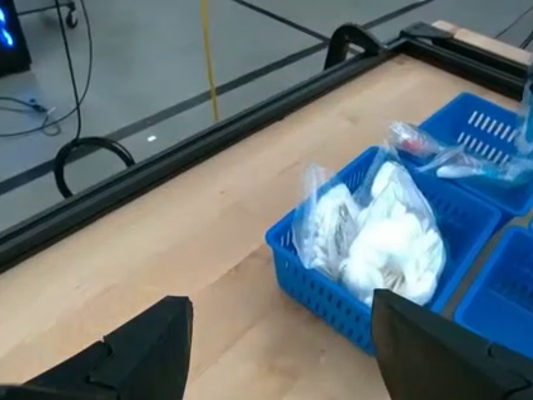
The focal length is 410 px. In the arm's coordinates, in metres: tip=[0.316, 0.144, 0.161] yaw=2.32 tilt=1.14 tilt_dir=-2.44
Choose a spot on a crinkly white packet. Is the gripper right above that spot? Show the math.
Crinkly white packet: at (378, 240)
Going straight down, the gripper lands: below the image
Gap right in the image ≈ 0.084 m
Gap up in the image ≈ 0.113 m
Image right, in the arm's axes = (cos(yaw), sin(yaw)) = (cos(2.32), sin(2.32)) = (-0.681, 0.732)
Image up, in the arm's axes = (-sin(yaw), cos(yaw)) = (-0.732, -0.681)
Move = gap right × image right + gap up × image up = 0.084 × (-0.681, 0.732) + 0.113 × (-0.732, -0.681) = (-0.140, -0.015) m
New position = tip + move = (0.316, 0.144) + (-0.140, -0.015) = (0.176, 0.129) m
Distance to move = √((-0.140)² + (-0.015)²) = 0.141 m
Lined up (within 0.02 m)? 0.141 ≥ 0.02, so no
